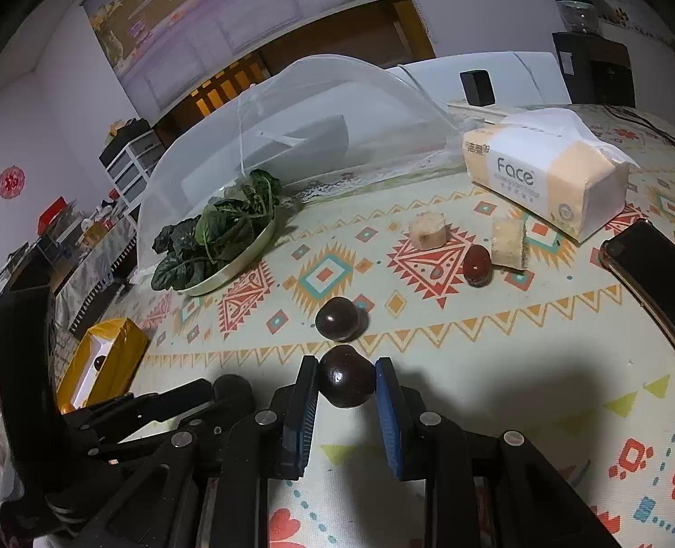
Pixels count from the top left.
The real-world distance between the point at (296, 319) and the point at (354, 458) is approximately 5 inches.
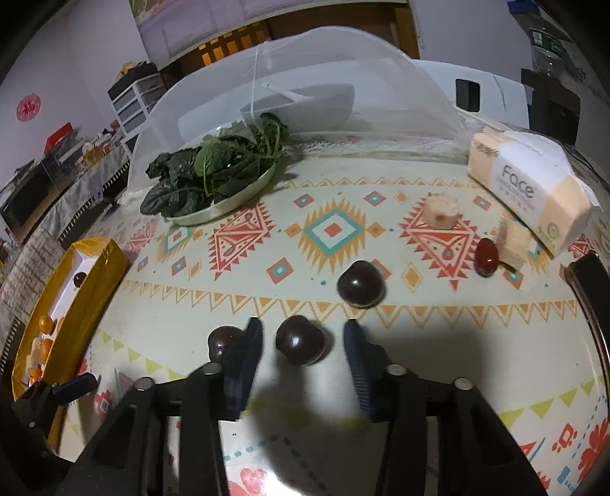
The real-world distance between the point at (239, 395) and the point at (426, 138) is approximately 12 inches.
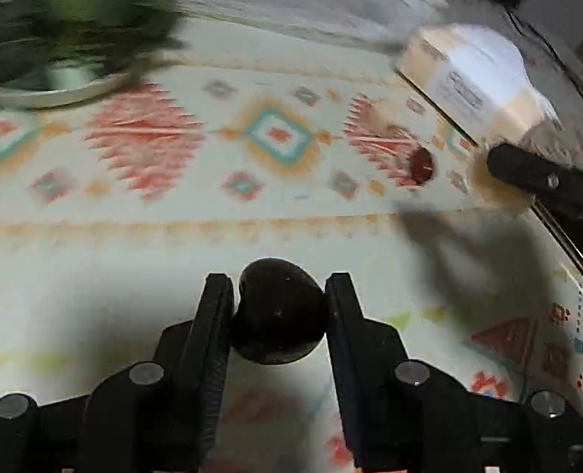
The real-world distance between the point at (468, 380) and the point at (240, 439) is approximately 6 inches.
